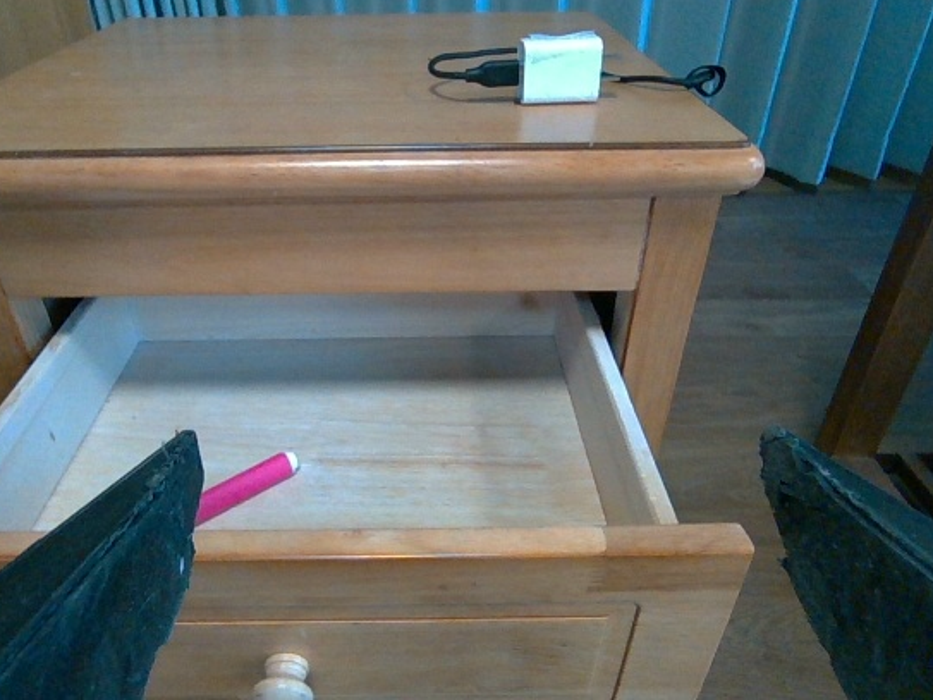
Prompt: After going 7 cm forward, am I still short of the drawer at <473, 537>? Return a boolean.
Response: True

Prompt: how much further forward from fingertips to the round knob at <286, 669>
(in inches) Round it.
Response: 3 in

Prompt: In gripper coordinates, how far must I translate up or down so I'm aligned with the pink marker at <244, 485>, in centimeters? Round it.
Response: Down: 23 cm

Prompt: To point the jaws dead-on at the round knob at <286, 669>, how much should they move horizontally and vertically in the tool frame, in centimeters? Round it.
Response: Left: 6 cm / down: 20 cm

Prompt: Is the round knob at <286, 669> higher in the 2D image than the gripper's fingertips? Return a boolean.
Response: False

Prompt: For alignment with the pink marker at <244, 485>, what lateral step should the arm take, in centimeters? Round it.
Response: Left: 11 cm

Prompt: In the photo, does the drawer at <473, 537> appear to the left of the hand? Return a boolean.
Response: False

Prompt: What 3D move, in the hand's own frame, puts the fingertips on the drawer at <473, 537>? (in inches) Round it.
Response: Right: 1 in / down: 5 in / forward: 4 in

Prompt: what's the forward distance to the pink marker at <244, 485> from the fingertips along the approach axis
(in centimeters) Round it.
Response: 22 cm

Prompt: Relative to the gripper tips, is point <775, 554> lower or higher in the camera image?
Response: Lower

